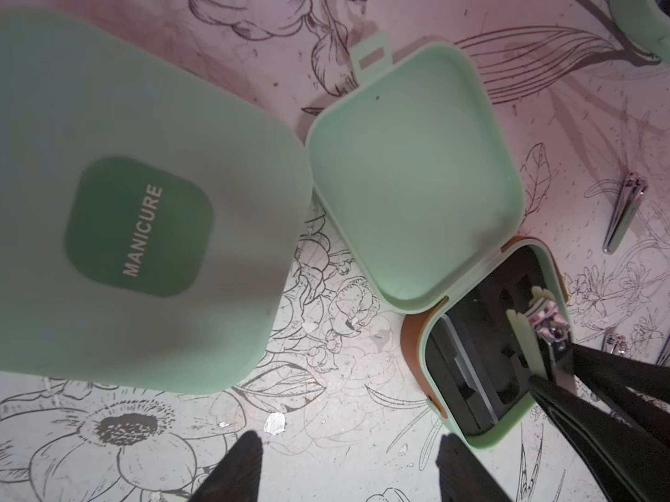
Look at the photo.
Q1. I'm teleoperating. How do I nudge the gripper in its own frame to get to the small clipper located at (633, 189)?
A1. Right 215 mm, up 35 mm and forward 178 mm.

